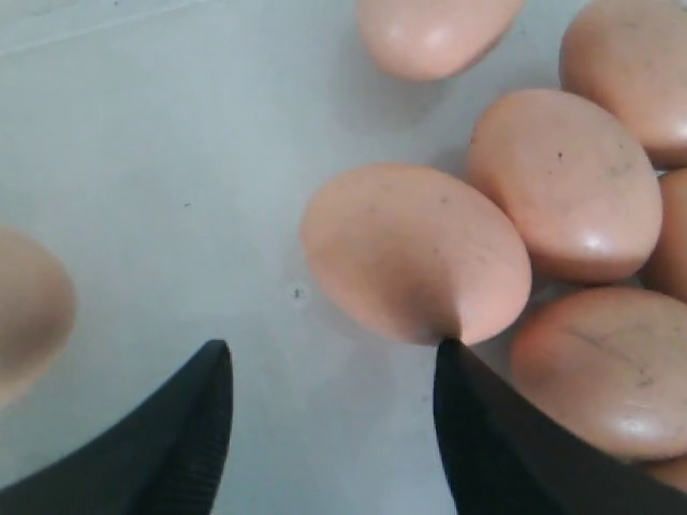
Prompt: the brown egg, width
Response: about 5.6 cm

